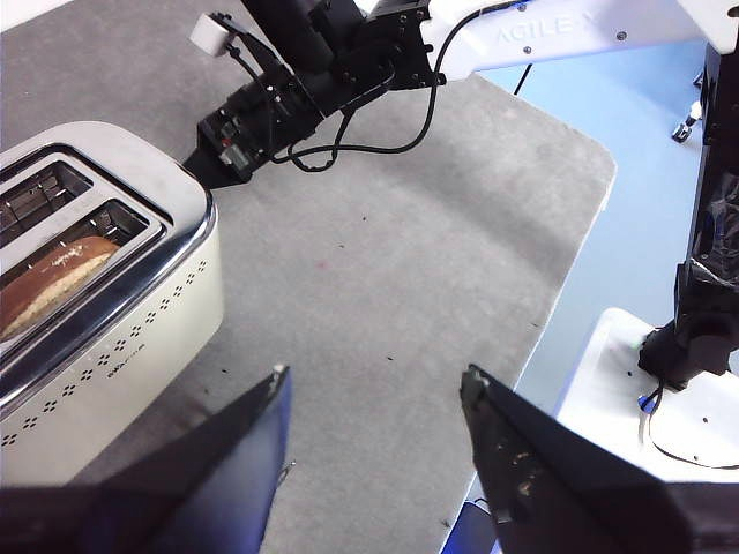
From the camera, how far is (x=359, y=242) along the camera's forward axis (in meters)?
0.629

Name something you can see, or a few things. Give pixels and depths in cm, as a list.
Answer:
- toaster (98, 290): 33.3 cm
- blue floor (647, 173): 191.8 cm

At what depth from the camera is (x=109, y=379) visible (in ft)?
1.207

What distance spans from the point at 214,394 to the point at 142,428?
66mm

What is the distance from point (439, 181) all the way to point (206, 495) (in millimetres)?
659

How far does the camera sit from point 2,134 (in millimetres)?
610

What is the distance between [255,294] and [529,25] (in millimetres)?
363

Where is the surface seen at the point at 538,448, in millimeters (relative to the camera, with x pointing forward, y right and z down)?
(89, 27, 29)

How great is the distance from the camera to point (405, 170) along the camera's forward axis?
2.332 ft

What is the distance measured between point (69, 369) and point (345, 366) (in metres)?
0.269

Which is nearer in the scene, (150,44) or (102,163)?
(102,163)

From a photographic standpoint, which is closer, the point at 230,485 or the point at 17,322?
the point at 230,485

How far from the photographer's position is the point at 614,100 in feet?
6.943

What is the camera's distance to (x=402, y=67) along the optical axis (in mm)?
455

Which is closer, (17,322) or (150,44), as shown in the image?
(17,322)

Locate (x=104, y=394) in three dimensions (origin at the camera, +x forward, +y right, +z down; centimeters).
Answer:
(37.6, -19.5, 8.3)

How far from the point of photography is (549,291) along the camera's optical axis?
640 millimetres

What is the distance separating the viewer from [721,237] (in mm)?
428
